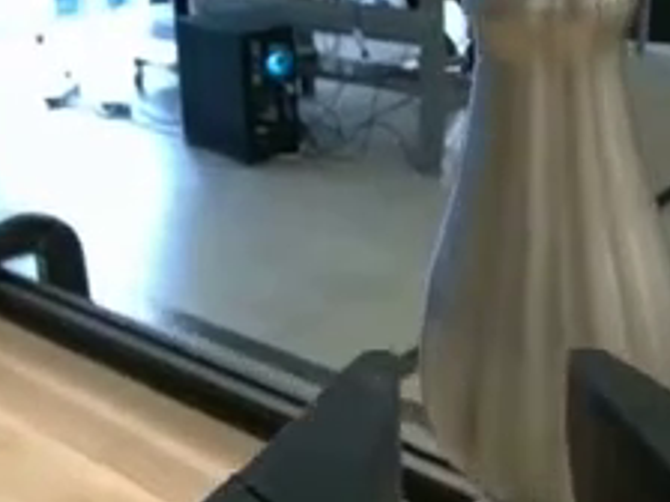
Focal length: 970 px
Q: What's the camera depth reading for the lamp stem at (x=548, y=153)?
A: 18.6cm
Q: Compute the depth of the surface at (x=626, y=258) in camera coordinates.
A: 19.4cm
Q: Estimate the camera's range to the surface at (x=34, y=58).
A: 480.5cm
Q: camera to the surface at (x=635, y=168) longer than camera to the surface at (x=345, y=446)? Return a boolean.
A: true
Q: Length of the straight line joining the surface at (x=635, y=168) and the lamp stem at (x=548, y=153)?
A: 2.1cm
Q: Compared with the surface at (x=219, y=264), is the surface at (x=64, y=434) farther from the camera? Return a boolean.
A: false
